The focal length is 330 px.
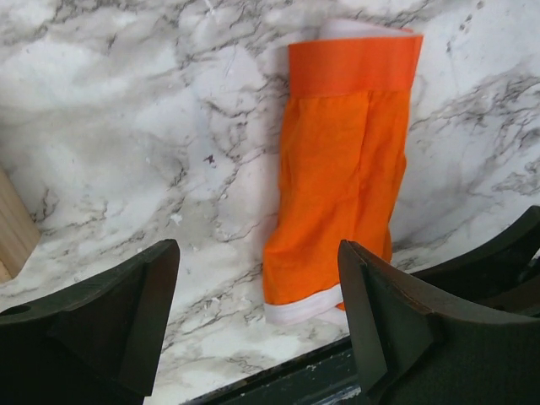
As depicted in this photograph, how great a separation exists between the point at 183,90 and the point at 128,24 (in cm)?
4.3

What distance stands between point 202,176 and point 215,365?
174 mm

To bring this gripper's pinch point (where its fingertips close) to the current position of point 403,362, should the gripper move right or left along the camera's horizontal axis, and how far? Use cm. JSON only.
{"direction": "right", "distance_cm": 3.7}

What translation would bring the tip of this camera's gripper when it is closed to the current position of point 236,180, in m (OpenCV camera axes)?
(-0.018, -0.037, 0.081)

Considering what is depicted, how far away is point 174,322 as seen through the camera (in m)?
0.258

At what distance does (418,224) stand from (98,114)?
271 millimetres

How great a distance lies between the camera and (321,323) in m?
0.312

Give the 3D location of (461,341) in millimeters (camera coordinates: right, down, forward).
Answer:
(30, 22, 53)

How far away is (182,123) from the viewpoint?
204 millimetres

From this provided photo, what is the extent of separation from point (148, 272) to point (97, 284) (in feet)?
0.066

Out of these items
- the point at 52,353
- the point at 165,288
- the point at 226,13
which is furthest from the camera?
the point at 226,13

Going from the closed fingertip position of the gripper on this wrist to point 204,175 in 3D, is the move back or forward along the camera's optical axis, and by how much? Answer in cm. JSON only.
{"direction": "forward", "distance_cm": 7.2}

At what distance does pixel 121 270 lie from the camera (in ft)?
0.338

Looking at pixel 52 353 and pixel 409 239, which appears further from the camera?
pixel 409 239

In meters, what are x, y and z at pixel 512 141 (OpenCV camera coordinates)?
(0.222, -0.060, 0.302)

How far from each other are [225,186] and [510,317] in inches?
7.31

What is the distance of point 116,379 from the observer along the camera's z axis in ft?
0.292

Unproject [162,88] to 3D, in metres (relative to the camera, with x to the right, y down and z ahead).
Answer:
(-0.065, -0.069, 0.193)

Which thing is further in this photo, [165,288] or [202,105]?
[202,105]

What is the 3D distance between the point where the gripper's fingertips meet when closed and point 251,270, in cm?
11.8

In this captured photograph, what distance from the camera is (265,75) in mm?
209

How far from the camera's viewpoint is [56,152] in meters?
0.187

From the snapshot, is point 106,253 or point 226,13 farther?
point 106,253

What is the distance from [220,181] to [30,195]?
0.112 m

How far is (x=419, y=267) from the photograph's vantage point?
1.073 ft

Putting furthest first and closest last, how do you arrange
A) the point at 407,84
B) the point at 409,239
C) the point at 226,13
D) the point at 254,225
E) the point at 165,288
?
the point at 409,239 > the point at 254,225 > the point at 407,84 > the point at 226,13 > the point at 165,288

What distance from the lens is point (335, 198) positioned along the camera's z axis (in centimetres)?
23.1
